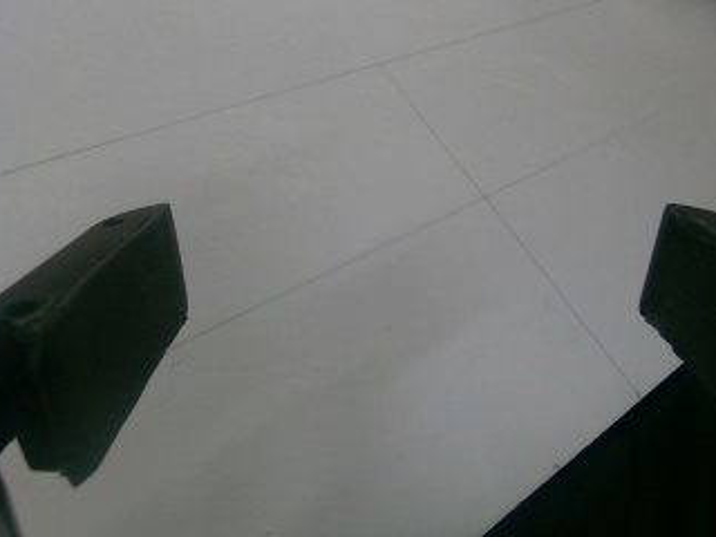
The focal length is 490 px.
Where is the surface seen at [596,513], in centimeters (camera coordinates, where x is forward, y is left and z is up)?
(16.8, -8.5, -8.7)

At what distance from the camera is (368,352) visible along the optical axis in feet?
0.595

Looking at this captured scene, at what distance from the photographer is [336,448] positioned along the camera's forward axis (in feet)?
0.537

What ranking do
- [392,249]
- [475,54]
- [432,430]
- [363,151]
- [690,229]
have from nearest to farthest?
[690,229] → [432,430] → [392,249] → [363,151] → [475,54]

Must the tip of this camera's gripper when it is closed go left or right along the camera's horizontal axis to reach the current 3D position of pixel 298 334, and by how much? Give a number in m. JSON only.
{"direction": "left", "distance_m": 0.032}

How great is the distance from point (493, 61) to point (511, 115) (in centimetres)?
4.0

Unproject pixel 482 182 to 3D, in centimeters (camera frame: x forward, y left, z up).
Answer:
(22.8, -5.9, 4.1)

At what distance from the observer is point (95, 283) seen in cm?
6.7

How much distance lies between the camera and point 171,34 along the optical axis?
0.780ft

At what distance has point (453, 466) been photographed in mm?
167

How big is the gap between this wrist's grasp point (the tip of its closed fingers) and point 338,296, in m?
0.085

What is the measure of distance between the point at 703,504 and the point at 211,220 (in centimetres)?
21.7

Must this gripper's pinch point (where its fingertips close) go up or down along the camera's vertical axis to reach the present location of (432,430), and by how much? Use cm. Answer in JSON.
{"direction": "down", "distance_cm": 6.2}

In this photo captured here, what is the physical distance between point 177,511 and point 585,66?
303mm

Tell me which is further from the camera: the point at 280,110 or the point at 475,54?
the point at 475,54

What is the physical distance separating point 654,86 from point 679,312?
0.265 meters

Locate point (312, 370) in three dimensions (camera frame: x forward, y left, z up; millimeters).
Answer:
(174, 16, -36)

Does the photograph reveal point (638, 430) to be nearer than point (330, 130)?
Yes

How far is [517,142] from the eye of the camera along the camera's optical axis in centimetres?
24.5

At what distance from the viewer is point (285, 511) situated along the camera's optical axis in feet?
0.500

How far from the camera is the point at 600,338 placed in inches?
7.90

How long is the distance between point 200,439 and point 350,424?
0.049m

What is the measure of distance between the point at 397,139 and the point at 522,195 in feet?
0.216

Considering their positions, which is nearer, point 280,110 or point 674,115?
point 280,110

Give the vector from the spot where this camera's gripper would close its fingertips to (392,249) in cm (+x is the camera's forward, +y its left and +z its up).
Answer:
(9.6, -0.4, 0.3)

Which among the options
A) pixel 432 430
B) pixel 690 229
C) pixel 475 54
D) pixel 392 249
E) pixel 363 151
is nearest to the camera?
pixel 690 229

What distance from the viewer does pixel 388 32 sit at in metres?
0.267
